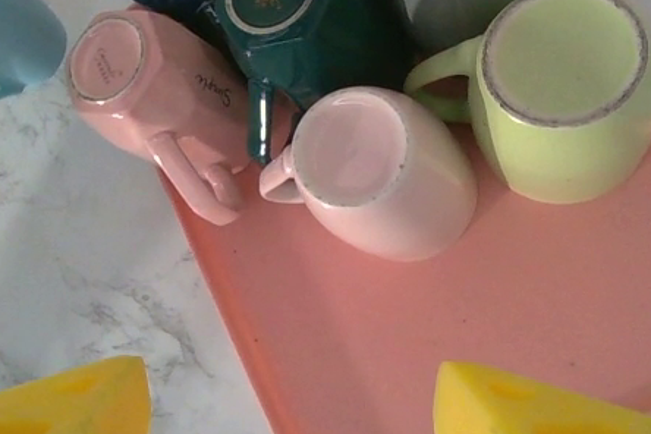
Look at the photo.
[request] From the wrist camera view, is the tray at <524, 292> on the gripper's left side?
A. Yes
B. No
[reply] B. No
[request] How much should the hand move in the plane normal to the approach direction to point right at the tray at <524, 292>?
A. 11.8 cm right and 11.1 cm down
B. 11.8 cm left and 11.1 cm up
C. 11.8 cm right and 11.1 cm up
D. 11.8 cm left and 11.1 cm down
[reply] A. 11.8 cm right and 11.1 cm down
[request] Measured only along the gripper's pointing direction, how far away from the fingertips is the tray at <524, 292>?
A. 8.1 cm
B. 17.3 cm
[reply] B. 17.3 cm
